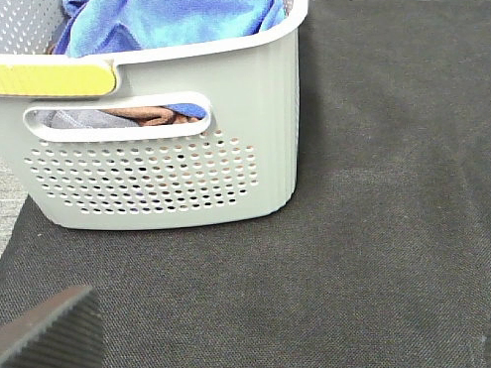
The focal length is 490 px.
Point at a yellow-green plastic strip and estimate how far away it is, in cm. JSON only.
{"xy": [47, 79], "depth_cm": 29.0}
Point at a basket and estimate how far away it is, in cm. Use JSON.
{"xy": [180, 165], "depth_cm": 36.8}
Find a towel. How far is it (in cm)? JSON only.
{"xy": [170, 12], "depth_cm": 52.3}
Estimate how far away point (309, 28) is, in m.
0.654
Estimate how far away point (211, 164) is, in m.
0.376
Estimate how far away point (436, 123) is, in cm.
52.7
